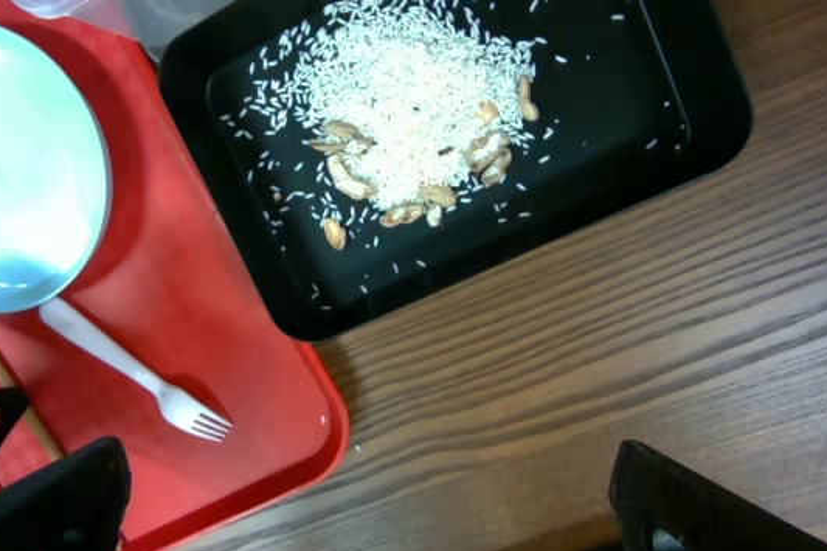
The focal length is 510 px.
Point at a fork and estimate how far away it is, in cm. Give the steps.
Position in the image: (185, 413)
Edge pixels: (40, 306), (222, 439)
Span in pixels = sqrt((222 - 40)**2 + (439 - 306)**2) = 225 px
Actual span ~ 15.6 cm
Depth = focal length * actual span / span in pixels = 510 * 15.6 / 225 = 35.4 cm
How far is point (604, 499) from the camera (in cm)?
32.4
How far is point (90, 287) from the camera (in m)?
0.346
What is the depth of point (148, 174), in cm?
32.6
